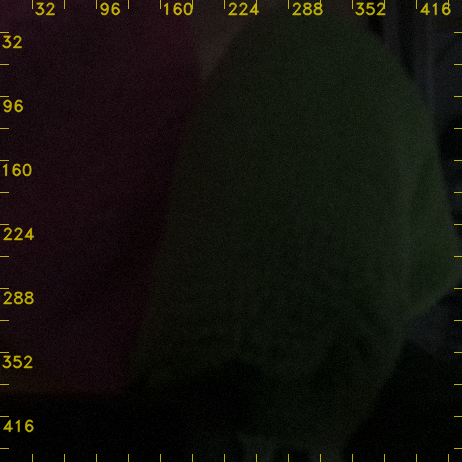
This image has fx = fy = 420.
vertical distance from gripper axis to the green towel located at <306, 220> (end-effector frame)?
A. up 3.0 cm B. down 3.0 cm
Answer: A
